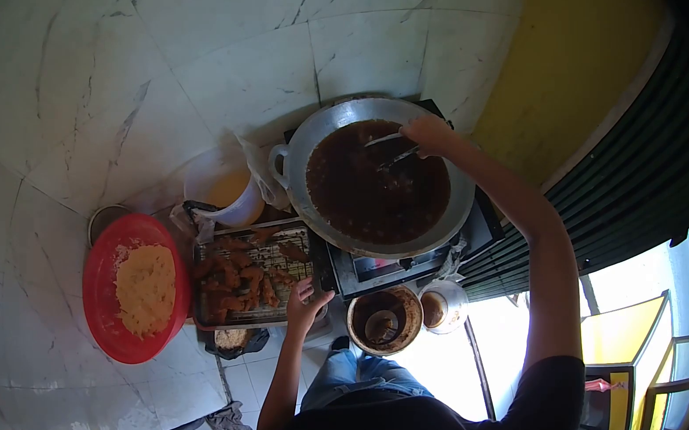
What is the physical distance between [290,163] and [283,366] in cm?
42.0

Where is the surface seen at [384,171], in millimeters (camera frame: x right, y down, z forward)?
(96, -102, 633)

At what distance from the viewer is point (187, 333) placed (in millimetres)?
1087

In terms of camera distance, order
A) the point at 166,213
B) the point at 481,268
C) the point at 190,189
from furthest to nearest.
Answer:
1. the point at 481,268
2. the point at 166,213
3. the point at 190,189

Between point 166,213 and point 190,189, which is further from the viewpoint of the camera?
point 166,213

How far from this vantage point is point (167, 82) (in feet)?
1.428

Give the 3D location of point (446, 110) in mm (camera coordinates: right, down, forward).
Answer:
(369, -369, 860)

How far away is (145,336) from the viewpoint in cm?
60.8

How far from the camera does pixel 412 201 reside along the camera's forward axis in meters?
0.602

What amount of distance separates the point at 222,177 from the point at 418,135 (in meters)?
0.582

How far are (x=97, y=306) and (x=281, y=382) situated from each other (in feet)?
2.228

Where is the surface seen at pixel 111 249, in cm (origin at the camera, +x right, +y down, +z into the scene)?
(-75.6, 10.9, 63.6)

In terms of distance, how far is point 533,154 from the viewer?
0.756 meters

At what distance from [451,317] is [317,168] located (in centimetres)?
108.6

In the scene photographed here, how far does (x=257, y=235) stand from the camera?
735 mm

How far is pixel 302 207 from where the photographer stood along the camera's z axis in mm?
537

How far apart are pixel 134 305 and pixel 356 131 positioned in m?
0.870

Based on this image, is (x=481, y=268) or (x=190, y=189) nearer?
(x=190, y=189)

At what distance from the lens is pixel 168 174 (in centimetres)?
68.0

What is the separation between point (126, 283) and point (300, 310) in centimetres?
67.4

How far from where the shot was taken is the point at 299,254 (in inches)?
28.17

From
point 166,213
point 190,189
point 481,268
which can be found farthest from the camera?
point 481,268
